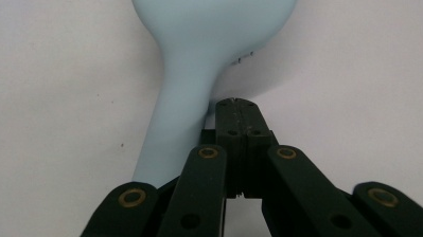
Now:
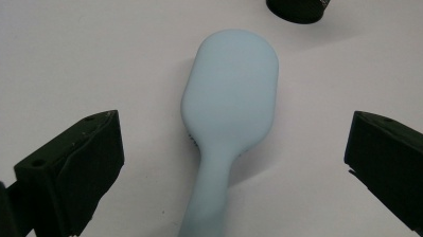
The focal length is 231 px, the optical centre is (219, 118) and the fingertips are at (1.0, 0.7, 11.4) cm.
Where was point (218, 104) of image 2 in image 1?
out of view
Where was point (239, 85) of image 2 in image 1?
out of view
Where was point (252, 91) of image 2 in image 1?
out of view
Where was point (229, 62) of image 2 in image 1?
out of view
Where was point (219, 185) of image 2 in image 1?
[191, 111]
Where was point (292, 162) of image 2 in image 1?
[320, 75]
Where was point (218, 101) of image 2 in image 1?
out of view
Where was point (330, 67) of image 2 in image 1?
out of view
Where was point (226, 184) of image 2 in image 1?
[204, 108]
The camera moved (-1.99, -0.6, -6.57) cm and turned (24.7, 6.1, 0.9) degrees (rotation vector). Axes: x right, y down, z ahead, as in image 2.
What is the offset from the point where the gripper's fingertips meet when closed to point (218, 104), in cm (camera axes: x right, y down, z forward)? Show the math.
Same point in image 1: out of view, so can't triangulate
Estimated depth ≈ 16.6 cm
Right of the camera = (x − centre x) × depth ÷ focal length = (218 − 219) × 16.6 ÷ 231 = -0.1 cm
Down from the camera = (y − centre y) × depth ÷ focal length = (104 − 118) × 16.6 ÷ 231 = -1.0 cm
From the fingertips = (right, down, depth) − fingertips = (-0.1, -1.0, 16.6) − (1.0, 0.7, 11.4) = (-1.1, -1.7, 5.2) cm
Between the fingers? no
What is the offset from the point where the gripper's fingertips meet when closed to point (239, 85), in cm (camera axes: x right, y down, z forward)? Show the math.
Same point in image 1: out of view, so can't triangulate
Estimated depth ≈ 17.7 cm
Right of the camera = (x − centre x) × depth ÷ focal length = (239 − 219) × 17.7 ÷ 231 = 1.5 cm
Down from the camera = (y − centre y) × depth ÷ focal length = (85 − 118) × 17.7 ÷ 231 = -2.5 cm
From the fingertips = (right, down, depth) − fingertips = (1.5, -2.5, 17.7) − (1.0, 0.7, 11.4) = (0.5, -3.2, 6.3) cm
Between the fingers? no
